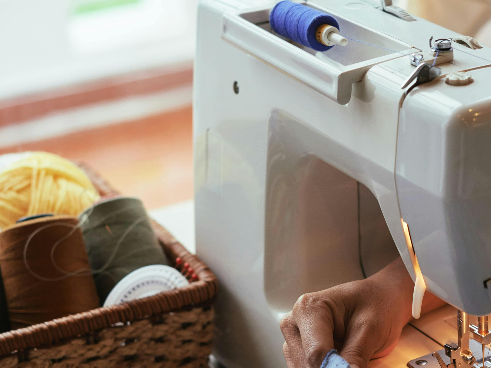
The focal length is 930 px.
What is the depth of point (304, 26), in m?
0.892
